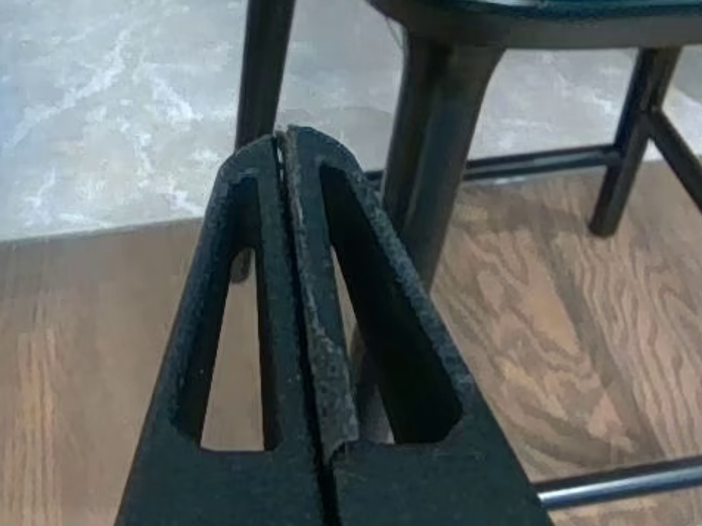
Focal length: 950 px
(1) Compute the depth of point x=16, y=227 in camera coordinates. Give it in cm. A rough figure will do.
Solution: About 101 centimetres
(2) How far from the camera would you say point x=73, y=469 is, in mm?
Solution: About 823 millimetres
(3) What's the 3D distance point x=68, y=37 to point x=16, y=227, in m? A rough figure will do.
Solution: About 0.37 metres
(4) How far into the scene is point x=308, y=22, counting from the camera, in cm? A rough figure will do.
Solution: About 132 centimetres
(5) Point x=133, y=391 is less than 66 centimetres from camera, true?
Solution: No
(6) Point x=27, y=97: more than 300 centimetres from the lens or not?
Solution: No
